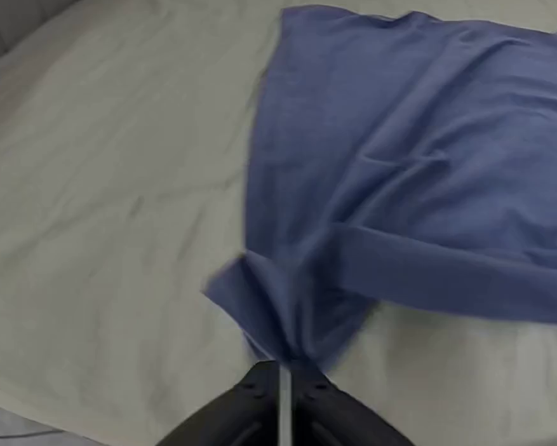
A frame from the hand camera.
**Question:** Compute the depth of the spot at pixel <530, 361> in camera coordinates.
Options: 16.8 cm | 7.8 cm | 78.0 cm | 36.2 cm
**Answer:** 16.8 cm

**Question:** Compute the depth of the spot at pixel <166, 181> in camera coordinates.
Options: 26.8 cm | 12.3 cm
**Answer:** 26.8 cm

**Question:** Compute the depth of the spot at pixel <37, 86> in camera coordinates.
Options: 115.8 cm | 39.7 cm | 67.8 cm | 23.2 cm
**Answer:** 39.7 cm

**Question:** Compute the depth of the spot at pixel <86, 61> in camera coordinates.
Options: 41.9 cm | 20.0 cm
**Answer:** 41.9 cm

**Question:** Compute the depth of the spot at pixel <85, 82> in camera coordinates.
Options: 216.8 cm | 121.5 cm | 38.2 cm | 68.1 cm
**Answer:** 38.2 cm

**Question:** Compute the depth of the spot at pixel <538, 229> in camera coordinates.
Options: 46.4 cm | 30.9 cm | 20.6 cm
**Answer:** 20.6 cm

